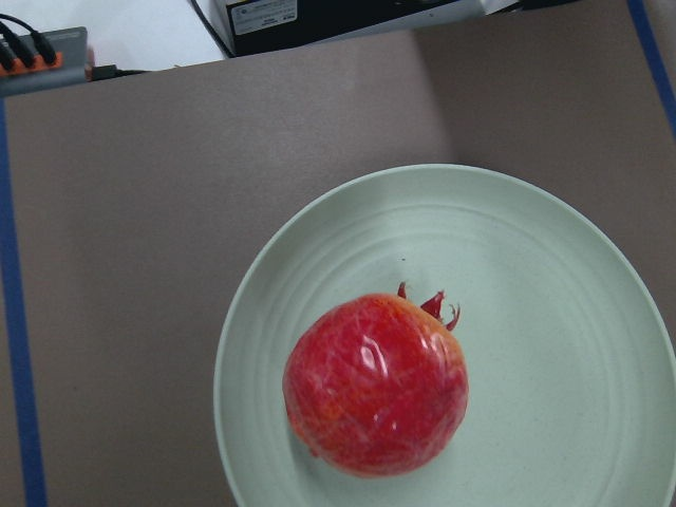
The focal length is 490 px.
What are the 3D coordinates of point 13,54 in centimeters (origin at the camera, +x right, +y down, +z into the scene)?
(-24.5, -14.9, 36.6)

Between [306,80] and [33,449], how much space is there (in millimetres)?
248

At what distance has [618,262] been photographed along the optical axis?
10.29 inches

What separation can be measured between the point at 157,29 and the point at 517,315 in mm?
363

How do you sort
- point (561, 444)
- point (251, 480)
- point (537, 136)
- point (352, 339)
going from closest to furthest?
point (352, 339)
point (251, 480)
point (561, 444)
point (537, 136)

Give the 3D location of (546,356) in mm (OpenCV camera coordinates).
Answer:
(113, 57, 264)

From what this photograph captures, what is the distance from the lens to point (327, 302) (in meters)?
0.26

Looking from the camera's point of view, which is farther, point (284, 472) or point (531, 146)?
point (531, 146)

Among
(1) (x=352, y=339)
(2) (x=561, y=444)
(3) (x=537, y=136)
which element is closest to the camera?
(1) (x=352, y=339)

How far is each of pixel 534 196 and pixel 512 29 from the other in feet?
0.40

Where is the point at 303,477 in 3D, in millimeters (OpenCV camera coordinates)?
(-17, 112, 240)

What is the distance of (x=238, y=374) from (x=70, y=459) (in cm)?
9.6

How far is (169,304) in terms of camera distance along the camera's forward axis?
261mm

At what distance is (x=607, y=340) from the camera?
10.29 inches

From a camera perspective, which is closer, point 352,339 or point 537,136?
point 352,339

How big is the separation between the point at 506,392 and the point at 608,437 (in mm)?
54

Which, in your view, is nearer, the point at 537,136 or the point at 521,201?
the point at 521,201

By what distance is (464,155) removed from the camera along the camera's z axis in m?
0.29

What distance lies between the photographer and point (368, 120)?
0.29 m

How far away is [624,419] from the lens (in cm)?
24.9

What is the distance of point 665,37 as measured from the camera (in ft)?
1.05

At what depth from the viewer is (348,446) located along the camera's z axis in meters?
0.18

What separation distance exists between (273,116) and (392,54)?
0.09 meters
